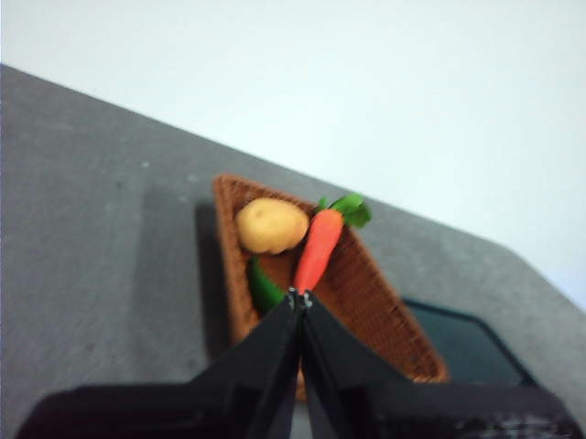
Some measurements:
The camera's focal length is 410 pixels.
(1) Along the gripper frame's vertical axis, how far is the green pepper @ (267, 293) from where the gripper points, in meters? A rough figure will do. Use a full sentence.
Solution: For the arm to point straight at the green pepper @ (267, 293), its up/down shift in the end effector's frame is 0.13 meters down.
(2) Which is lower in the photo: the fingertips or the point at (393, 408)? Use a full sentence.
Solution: The point at (393, 408) is lower in the photo.
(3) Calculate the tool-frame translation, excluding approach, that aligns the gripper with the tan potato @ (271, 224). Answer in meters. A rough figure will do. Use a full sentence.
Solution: The in-plane displacement from the gripper axis to the tan potato @ (271, 224) amounts to 0.03 meters left and 0.09 meters down.
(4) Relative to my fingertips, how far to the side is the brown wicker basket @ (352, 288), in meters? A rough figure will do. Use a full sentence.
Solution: The lateral offset of the brown wicker basket @ (352, 288) from the gripper fingertips is 0.06 meters right.
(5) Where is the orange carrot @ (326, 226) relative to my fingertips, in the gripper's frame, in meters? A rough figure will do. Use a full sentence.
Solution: Using the gripper's own axes, the move from the fingertips to the orange carrot @ (326, 226) is 0.03 meters right, 0.11 meters down and 0.35 meters forward.
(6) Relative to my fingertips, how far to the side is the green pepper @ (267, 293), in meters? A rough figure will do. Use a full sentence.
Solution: The lateral offset of the green pepper @ (267, 293) from the gripper fingertips is 0.03 meters left.
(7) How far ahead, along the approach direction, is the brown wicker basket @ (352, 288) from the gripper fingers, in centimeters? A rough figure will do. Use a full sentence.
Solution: The fingertips would come level with the brown wicker basket @ (352, 288) after a forward move of 30 centimeters.
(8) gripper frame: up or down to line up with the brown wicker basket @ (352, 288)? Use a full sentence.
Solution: For pointing at the brown wicker basket @ (352, 288), the required vertical shift in the end effector's frame is down.
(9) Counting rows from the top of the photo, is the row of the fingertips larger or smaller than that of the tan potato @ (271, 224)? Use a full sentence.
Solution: The row number is larger for the fingertips.
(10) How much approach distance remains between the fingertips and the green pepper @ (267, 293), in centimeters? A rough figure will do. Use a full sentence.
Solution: The green pepper @ (267, 293) lies ahead of the gripper tips, along the gripper axis, by 23 centimeters.
